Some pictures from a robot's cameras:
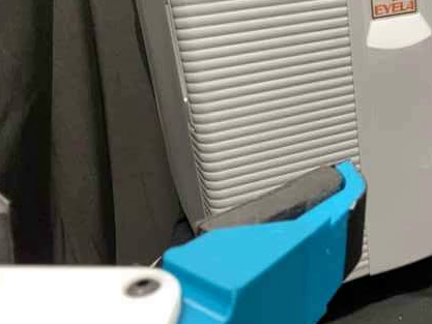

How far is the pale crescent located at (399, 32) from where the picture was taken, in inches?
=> 12.9 inches
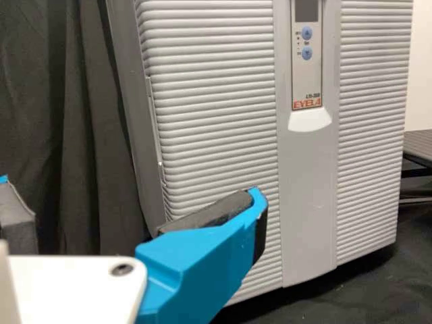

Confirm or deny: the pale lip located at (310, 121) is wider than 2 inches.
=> Nope
